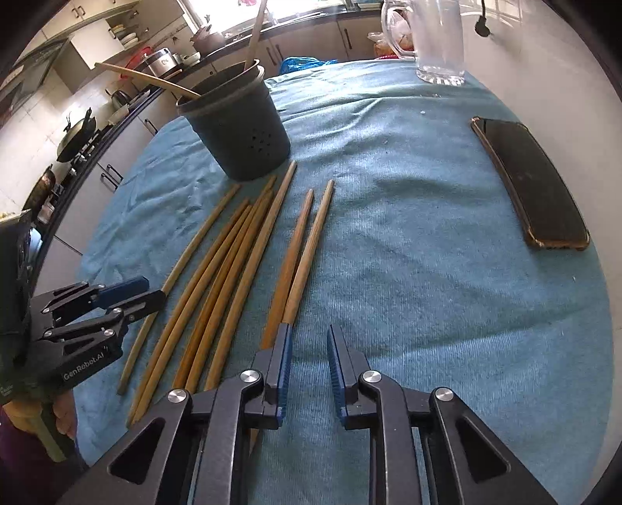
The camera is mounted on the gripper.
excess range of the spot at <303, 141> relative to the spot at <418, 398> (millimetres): 156
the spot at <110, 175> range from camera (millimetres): 779
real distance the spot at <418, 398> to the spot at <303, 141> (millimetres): 243
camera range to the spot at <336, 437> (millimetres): 105
